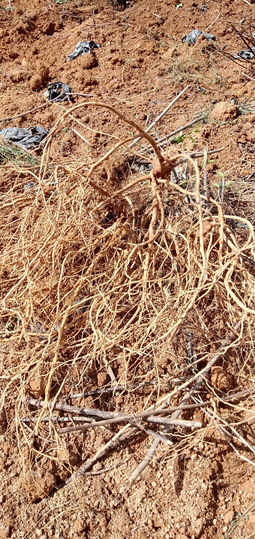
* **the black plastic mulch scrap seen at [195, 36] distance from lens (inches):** 76
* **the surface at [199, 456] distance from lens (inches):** 43
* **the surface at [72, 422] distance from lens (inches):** 45
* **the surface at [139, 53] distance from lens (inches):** 76
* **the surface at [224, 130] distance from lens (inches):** 63
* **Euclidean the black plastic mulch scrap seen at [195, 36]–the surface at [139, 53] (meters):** 0.26
